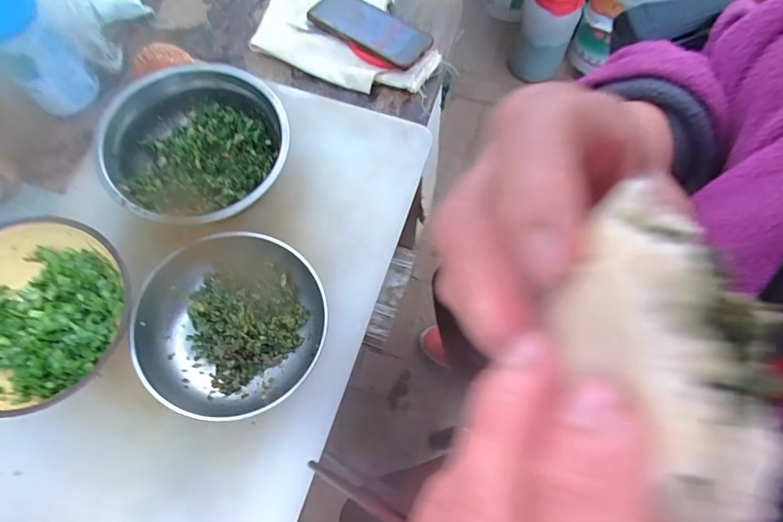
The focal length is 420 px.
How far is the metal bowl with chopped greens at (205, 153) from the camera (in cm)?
49.3
